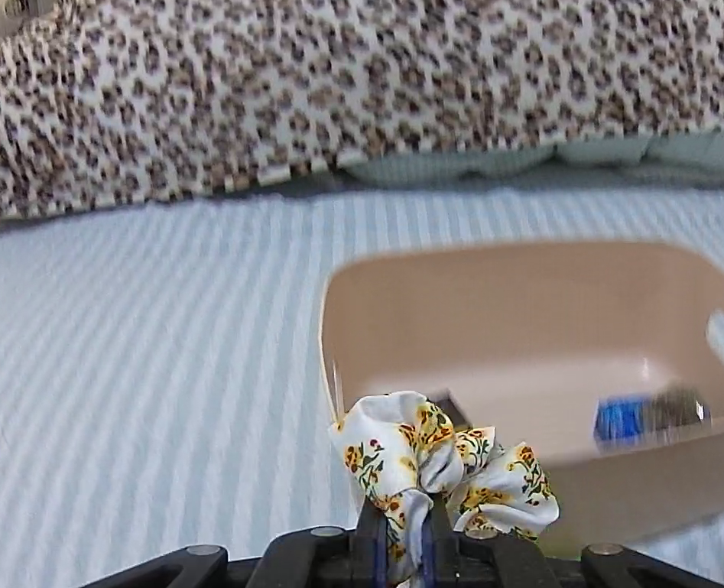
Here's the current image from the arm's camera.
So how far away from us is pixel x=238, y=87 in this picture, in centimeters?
Approximately 66.0 cm
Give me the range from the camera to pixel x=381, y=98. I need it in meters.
Approximately 0.673 m
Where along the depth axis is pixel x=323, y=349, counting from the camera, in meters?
Approximately 0.310 m
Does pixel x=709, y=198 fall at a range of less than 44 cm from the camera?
No
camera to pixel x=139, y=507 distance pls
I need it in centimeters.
Approximately 34.6 cm
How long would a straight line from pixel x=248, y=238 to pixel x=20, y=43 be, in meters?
Approximately 0.510 m
